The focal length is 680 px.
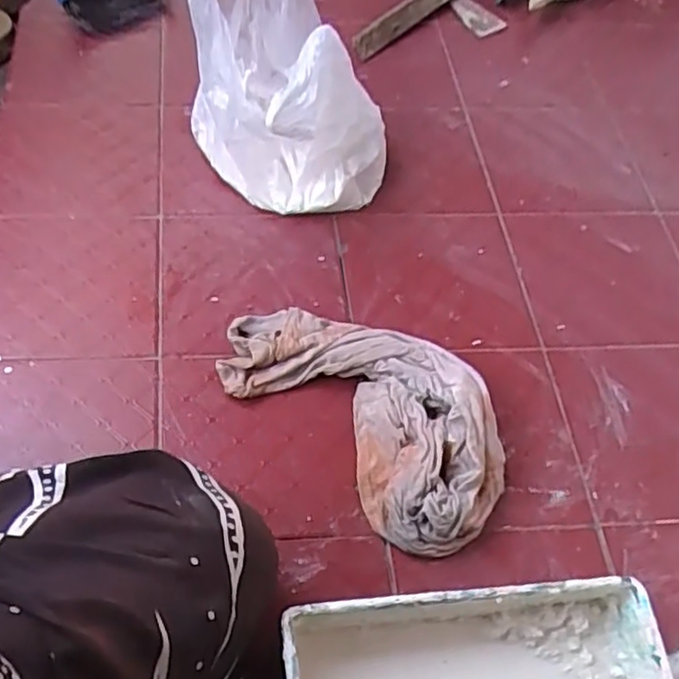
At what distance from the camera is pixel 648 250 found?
2.837 feet

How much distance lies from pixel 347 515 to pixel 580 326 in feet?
1.144

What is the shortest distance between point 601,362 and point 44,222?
61.5 centimetres

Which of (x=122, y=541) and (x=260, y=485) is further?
(x=260, y=485)

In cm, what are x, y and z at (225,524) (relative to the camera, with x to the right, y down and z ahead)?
(-8.0, 12.9, 45.2)

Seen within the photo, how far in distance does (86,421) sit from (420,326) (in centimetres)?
36.3

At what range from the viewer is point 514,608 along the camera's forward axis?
52.5cm

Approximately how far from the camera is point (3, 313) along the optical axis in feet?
2.228

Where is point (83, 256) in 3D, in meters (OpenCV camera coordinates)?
(-0.279, -0.086, 0.738)

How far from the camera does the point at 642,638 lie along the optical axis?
0.501 m

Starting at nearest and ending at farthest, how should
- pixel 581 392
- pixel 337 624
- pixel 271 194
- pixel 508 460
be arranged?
pixel 337 624, pixel 508 460, pixel 581 392, pixel 271 194

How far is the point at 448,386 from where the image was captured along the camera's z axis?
25.66 inches

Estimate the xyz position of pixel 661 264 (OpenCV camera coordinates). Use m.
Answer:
(0.366, -0.077, 0.849)

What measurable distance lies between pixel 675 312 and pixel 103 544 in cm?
67.0

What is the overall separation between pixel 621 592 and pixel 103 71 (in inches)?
33.46

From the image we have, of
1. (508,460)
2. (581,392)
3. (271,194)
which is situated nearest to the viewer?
(508,460)

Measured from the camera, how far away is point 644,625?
19.83 inches

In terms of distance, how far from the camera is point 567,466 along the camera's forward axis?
669mm

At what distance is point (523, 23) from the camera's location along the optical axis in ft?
3.751

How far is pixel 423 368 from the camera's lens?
0.677 m

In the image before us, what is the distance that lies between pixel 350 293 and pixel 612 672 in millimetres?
446

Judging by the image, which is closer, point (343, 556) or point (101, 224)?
point (343, 556)

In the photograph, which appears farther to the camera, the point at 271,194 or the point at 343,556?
the point at 271,194
